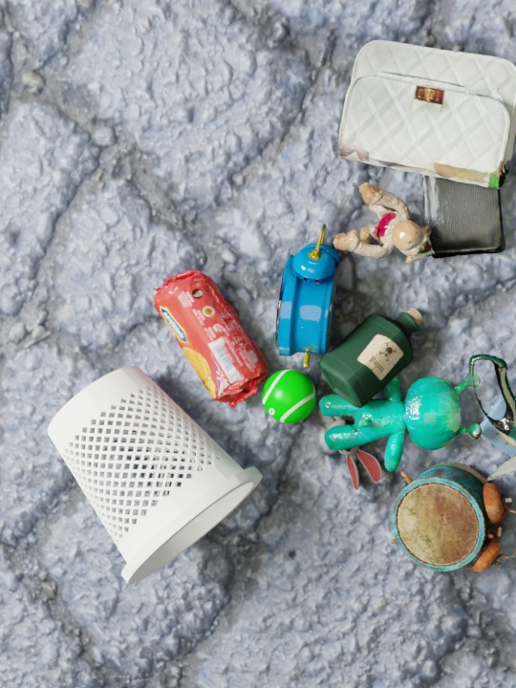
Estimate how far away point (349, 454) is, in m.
1.060
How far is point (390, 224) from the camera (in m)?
0.962
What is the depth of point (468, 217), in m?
0.994
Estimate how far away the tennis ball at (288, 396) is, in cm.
105.8
